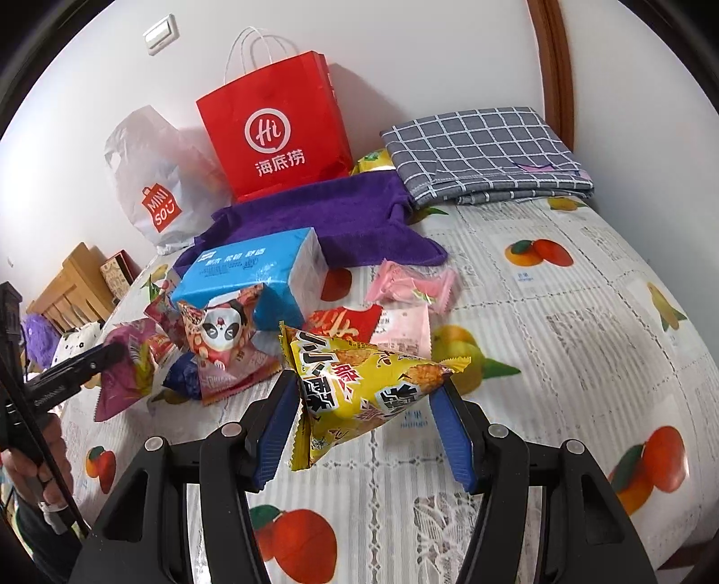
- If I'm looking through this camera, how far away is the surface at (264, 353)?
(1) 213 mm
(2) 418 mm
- 1
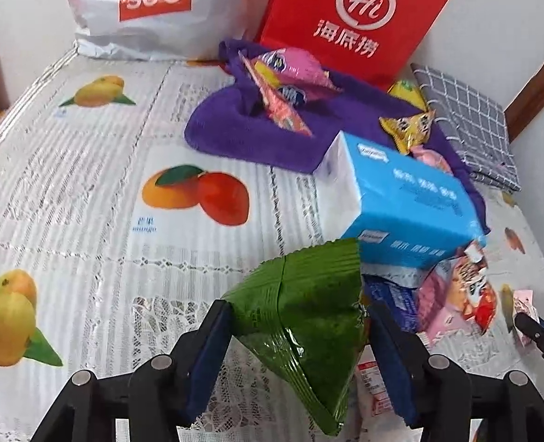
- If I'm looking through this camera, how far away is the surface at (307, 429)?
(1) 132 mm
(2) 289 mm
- 1
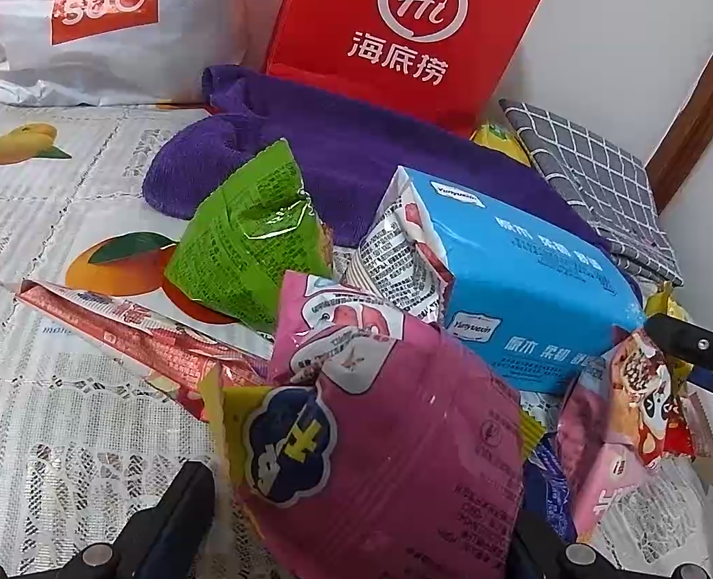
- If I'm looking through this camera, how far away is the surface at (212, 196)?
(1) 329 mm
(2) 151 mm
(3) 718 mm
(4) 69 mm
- 2
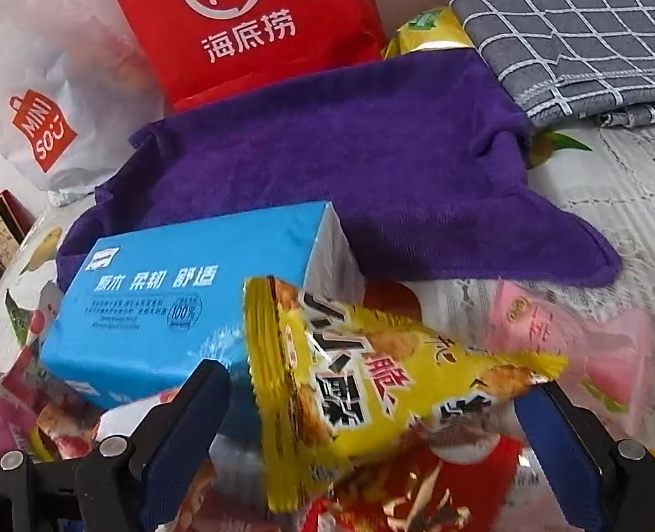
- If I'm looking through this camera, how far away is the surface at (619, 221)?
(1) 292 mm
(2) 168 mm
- 2
